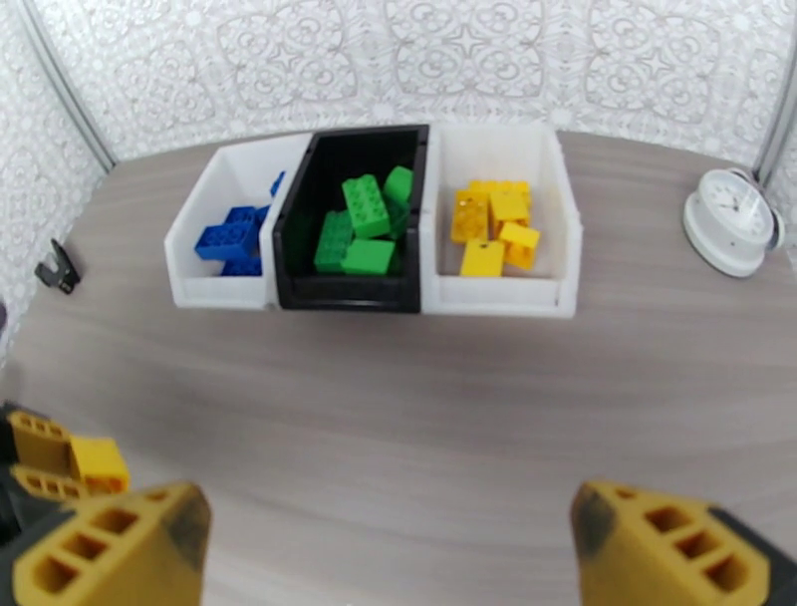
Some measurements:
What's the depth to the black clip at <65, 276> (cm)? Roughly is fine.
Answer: 45 centimetres.
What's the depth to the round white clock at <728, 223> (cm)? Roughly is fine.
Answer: 29 centimetres.
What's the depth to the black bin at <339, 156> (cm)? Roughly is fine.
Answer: 41 centimetres.
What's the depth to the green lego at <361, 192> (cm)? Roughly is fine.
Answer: 38 centimetres.
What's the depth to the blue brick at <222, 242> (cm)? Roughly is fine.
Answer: 38 centimetres.
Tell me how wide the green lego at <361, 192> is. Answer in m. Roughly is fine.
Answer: 0.03 metres.
